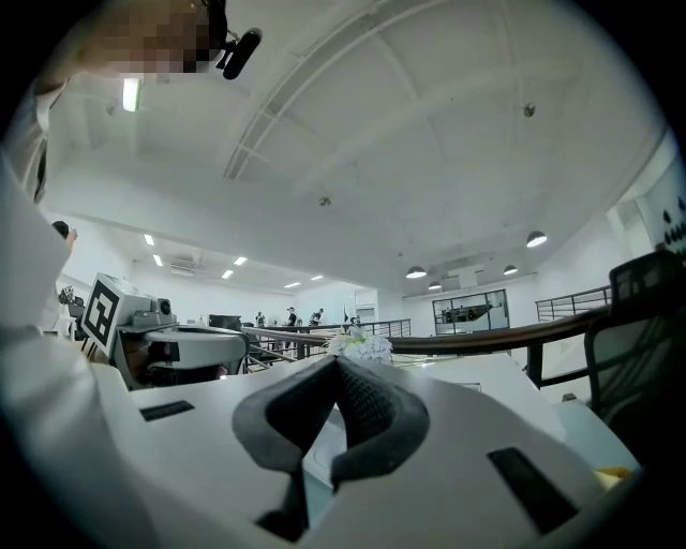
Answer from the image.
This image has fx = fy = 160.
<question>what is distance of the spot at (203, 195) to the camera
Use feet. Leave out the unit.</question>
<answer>6.3</answer>
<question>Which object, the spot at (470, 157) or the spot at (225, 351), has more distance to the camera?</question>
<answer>spot at (470, 157)</answer>
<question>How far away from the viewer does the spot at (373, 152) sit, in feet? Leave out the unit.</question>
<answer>7.2</answer>
